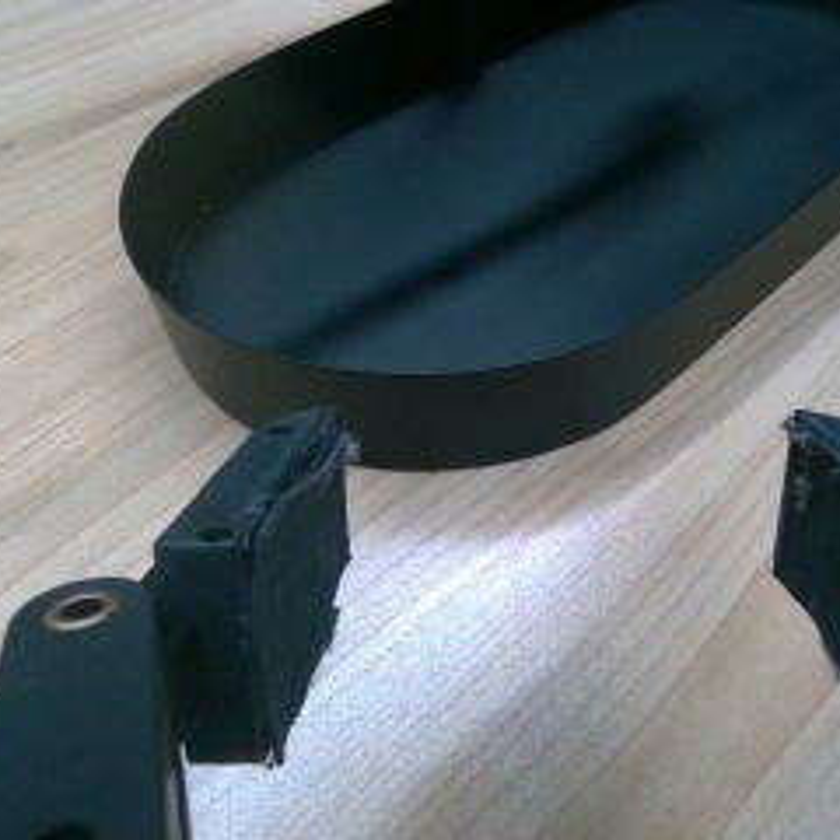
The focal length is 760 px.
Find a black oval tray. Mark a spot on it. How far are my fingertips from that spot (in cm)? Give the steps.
Where the fingertips would meet: at (555, 470), depth ≈ 11.4 cm
Black oval tray: at (460, 218), depth ≈ 21.9 cm
Ahead = object depth - fingertip depth = 21.9 - 11.4 = 10.5 cm
Right of the fingertips ≈ -1.8 cm
Down from the fingertips ≈ -6.6 cm
Total distance = √(ahead² + right² + down²) = √(10.5² + (-1.8)² + (-6.6)²) = 12.5 cm
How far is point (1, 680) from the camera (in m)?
0.060
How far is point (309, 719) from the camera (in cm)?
13.2
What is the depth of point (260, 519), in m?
0.075
